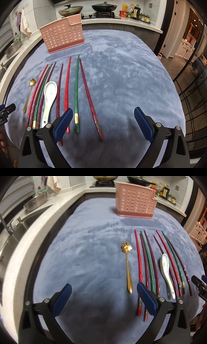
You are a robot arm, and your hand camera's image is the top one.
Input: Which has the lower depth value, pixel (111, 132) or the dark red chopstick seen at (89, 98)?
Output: Pixel (111, 132) is in front.
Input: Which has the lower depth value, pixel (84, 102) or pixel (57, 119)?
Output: Pixel (57, 119) is in front.
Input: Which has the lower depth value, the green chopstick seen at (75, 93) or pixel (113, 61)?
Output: The green chopstick seen at (75, 93) is in front.
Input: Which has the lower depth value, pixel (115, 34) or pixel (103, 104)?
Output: Pixel (103, 104) is in front.
